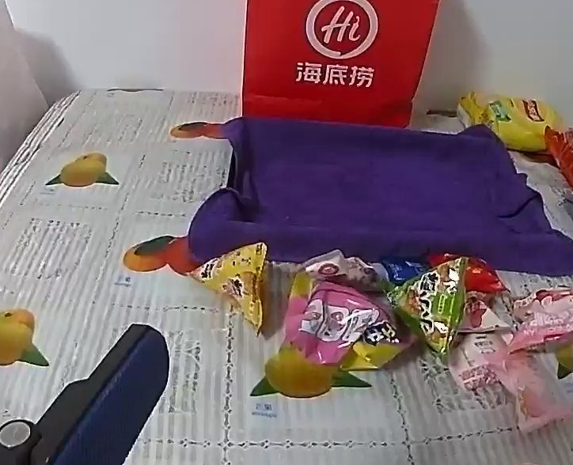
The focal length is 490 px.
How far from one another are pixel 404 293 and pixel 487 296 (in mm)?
97

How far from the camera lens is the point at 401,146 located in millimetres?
580

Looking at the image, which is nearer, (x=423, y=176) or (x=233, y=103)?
(x=423, y=176)

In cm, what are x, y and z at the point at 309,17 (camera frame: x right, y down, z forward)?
(2.0, -24.6, 51.9)

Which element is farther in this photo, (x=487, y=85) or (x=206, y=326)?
(x=487, y=85)

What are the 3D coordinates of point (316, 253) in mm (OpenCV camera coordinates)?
(27, 18, 426)

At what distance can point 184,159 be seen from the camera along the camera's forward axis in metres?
0.557

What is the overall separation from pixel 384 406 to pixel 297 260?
0.156 meters

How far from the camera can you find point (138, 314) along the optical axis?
38.0 cm

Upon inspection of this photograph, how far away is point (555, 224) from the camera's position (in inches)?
19.95

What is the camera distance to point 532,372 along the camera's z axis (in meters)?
0.321

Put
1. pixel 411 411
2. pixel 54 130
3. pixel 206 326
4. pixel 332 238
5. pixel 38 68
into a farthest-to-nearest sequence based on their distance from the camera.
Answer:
1. pixel 38 68
2. pixel 54 130
3. pixel 332 238
4. pixel 206 326
5. pixel 411 411

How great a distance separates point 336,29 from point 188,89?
0.891ft

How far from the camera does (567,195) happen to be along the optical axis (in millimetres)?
521

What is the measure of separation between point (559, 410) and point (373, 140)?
0.384 metres

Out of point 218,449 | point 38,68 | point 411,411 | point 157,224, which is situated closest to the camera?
point 218,449

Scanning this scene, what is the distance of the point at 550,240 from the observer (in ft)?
1.396

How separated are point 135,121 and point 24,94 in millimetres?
185

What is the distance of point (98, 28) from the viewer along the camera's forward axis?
63.3cm

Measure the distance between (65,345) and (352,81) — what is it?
17.34 inches

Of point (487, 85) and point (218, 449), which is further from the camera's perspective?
point (487, 85)

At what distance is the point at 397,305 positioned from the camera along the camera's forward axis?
352mm

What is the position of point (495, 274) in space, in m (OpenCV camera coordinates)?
(0.197, 0.043, 0.430)
